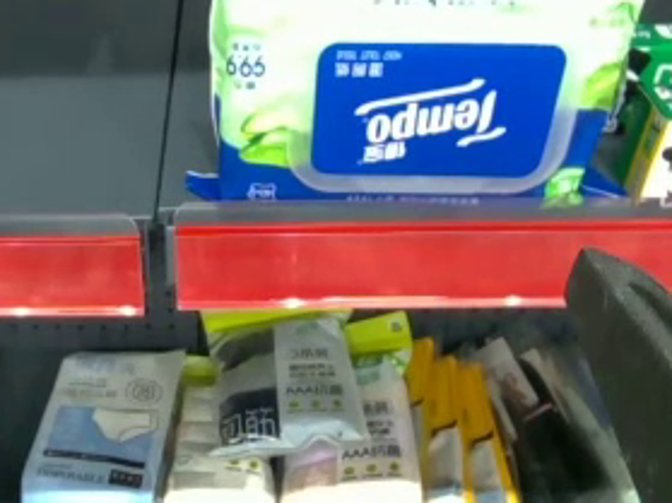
**Depth ordering question: the point at (34, 87) in front of the point at (446, 448) relative to the camera?**
Yes

**does the point at (150, 193) sit further than 0.2 m away from the lens**
Yes

**Please compute the straight-line distance between the point at (150, 193) and the point at (446, 448).**
Approx. 0.427 m

**Tell me how far into the scene the point at (184, 265) sits, measured from the camera.**
Approx. 0.347 m

**Give me the depth of the point at (369, 492).**
Approx. 0.640 m

**How far off is the point at (410, 133) from whoever took this picture?**
Approx. 0.324 m

**what depth is the point at (538, 164) at**
Approx. 0.339 m

**From the point at (34, 87), how far is the point at (369, 492)?**
Approx. 0.400 m

